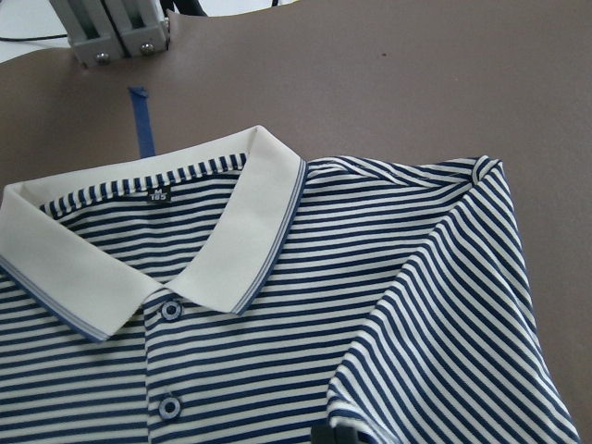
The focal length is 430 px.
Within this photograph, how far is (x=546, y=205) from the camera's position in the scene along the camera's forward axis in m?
0.268

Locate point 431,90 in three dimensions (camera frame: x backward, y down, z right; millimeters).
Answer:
(-312, -95, 98)

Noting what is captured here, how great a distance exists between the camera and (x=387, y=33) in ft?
1.108

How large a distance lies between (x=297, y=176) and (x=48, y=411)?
18.5cm

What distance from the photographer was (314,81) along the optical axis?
0.317 meters

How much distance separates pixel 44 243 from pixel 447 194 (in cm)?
24.0

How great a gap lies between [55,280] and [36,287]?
0.036ft

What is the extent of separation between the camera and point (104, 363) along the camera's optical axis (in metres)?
0.226

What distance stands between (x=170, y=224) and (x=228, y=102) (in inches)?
4.06

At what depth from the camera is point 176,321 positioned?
0.233 m

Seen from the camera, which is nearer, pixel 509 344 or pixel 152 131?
pixel 509 344

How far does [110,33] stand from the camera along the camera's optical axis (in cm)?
30.0

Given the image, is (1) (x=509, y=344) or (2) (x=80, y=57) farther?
(2) (x=80, y=57)

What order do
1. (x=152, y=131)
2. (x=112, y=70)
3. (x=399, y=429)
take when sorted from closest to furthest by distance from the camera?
(x=399, y=429) < (x=152, y=131) < (x=112, y=70)

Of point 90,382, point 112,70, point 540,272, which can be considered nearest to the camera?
point 90,382

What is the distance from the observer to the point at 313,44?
333 mm

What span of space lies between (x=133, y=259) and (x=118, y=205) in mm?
35

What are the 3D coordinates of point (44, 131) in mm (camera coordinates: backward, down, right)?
(-298, -62, -176)

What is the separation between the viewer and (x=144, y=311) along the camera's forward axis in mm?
233

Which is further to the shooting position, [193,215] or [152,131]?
[152,131]

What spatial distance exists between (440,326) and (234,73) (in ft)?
0.748

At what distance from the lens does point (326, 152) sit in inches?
11.44

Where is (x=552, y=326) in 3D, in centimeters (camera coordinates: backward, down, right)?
(-23.5, 5.8, 14.0)
